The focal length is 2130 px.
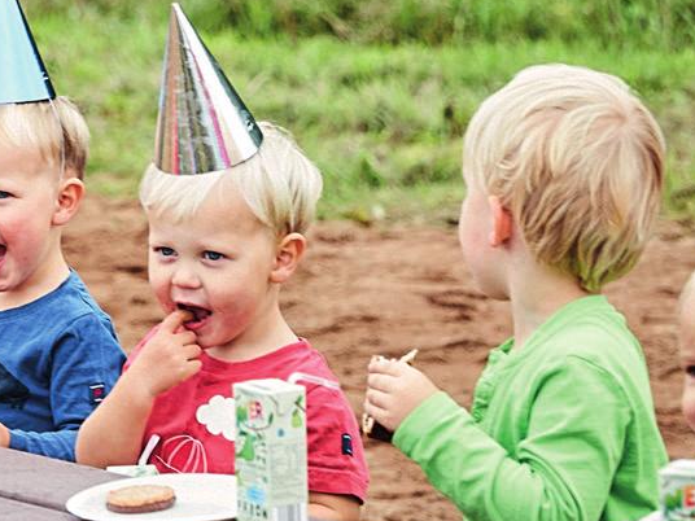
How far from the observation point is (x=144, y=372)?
10.8ft

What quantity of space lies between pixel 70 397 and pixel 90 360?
75 mm

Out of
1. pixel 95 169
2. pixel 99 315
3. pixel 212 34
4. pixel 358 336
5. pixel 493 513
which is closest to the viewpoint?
pixel 493 513

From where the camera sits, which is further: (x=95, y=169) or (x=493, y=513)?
(x=95, y=169)

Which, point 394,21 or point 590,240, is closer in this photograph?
point 590,240

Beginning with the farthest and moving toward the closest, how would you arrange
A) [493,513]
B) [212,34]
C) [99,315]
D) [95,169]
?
[212,34]
[95,169]
[99,315]
[493,513]

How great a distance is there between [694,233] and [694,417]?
533 centimetres

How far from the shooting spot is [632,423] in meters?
2.88

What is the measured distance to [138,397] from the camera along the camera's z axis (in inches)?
130

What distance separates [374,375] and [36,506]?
18.8 inches

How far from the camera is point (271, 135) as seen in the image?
11.3 ft

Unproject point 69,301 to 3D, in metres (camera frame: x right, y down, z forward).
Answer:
(-0.50, 0.07, 3.80)

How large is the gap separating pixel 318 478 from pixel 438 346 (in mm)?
3311

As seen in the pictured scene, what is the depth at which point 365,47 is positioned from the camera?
34.1ft

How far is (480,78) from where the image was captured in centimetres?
951

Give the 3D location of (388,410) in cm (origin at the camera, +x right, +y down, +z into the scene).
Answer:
(5, 20, 278)

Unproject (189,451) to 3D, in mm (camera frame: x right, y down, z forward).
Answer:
(-252, 306, 3401)

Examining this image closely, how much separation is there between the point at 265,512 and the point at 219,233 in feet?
2.57

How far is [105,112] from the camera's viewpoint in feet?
31.8

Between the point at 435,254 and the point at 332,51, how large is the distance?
8.78ft

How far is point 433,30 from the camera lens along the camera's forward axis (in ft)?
34.3

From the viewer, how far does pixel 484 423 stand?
307 cm

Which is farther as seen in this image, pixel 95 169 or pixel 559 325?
pixel 95 169
